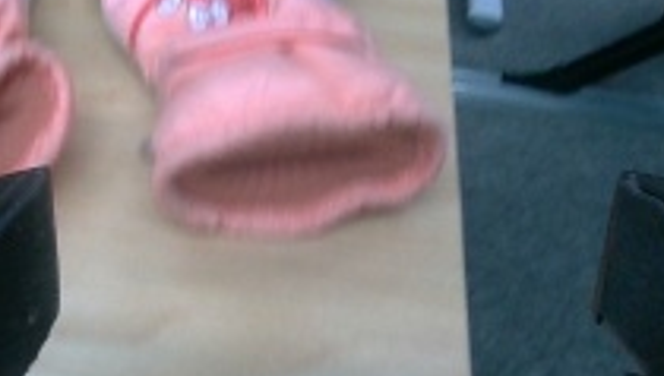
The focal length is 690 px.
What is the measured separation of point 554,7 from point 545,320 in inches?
31.08

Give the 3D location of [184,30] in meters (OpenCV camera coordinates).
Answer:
(-0.057, -0.061, 0.258)

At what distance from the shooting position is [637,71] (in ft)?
4.440

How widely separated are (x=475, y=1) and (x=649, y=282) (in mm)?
1395

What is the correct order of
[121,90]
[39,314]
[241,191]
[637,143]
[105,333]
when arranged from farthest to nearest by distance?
[637,143] → [121,90] → [241,191] → [105,333] → [39,314]

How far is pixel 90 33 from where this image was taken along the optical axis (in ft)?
0.991

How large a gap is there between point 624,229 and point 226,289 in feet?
0.493

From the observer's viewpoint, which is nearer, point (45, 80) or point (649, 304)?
point (649, 304)

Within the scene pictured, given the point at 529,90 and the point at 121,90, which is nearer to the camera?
the point at 121,90

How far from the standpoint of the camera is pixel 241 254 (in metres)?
0.232

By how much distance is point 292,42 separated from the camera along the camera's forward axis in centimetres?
22.9

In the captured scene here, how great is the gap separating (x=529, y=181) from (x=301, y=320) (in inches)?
38.05

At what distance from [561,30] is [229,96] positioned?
53.31 inches

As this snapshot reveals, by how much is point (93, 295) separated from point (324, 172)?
85mm

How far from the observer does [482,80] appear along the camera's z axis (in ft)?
4.174

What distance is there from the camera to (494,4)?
140.6 cm

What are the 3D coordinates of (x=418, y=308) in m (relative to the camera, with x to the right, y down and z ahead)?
(0.027, 0.039, 0.228)

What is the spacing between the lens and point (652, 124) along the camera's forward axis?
126.7 cm

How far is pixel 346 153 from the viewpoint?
0.225 m

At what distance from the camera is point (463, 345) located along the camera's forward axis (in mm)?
221

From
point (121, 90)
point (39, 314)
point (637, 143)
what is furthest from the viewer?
point (637, 143)

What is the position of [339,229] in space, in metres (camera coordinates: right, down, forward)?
(0.002, 0.014, 0.246)

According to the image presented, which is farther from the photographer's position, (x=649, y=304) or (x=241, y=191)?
(x=241, y=191)
